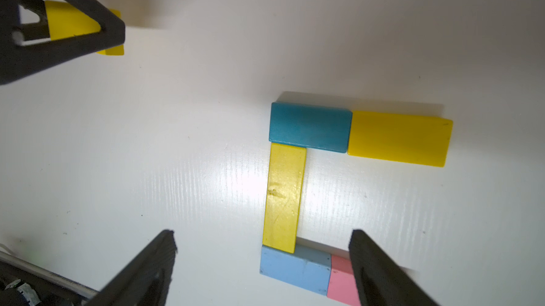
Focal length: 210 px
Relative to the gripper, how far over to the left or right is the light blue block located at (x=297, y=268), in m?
right by 0.033 m
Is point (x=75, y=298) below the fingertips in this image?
yes
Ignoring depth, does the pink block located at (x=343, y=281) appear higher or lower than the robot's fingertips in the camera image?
lower
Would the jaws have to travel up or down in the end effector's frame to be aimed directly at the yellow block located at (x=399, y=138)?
up
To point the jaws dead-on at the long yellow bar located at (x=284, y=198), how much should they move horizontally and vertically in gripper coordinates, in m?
right by 0.021 m, down by 0.037 m
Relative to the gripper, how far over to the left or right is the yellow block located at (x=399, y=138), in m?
right by 0.095 m
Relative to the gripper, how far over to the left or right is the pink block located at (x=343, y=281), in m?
right by 0.069 m
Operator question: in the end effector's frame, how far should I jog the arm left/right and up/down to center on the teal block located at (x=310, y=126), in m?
right by 0.038 m, up by 0.020 m
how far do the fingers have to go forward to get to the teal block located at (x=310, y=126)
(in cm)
roughly 7.7 cm
